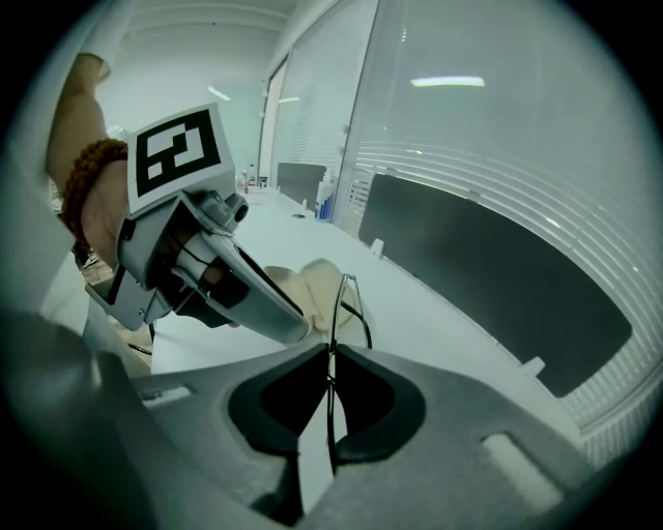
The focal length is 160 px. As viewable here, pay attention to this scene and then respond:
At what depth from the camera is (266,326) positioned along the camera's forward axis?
102mm

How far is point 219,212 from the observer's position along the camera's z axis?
0.302 feet

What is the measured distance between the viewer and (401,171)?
420 millimetres

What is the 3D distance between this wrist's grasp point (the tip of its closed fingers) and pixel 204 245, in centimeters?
9.8

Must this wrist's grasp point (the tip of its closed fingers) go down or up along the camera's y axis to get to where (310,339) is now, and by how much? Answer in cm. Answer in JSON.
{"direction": "down", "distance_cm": 6.0}

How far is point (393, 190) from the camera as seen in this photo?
1.370 ft

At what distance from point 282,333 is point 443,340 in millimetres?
308

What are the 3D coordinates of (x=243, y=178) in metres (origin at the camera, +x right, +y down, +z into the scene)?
(-0.494, -0.489, 0.744)

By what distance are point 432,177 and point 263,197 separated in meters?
1.068

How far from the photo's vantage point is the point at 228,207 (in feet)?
0.373

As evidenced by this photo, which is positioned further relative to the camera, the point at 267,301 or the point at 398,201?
the point at 398,201

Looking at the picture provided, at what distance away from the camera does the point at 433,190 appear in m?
0.323

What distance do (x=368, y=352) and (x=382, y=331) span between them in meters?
0.193

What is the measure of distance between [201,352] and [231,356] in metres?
0.048

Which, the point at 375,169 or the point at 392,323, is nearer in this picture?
the point at 392,323

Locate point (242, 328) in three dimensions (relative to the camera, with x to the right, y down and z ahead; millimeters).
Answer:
(-142, 102, 219)

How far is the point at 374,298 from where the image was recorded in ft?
1.086

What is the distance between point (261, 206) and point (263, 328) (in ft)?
2.888

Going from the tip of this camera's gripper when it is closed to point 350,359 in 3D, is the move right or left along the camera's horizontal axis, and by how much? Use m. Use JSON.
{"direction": "right", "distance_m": 0.018}

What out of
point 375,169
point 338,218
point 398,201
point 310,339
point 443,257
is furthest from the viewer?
point 338,218

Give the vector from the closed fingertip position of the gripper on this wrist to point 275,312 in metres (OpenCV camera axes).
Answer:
(-0.032, -0.021, -0.005)

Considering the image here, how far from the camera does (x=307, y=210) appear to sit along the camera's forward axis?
865mm

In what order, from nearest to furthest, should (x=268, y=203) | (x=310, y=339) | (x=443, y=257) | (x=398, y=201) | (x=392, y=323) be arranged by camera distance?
(x=310, y=339), (x=392, y=323), (x=443, y=257), (x=398, y=201), (x=268, y=203)

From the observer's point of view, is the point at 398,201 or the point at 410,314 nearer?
the point at 410,314

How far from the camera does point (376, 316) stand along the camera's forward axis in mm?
287

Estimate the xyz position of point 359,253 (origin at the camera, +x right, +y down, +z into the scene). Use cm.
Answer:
(9.5, -4.0, 51.5)
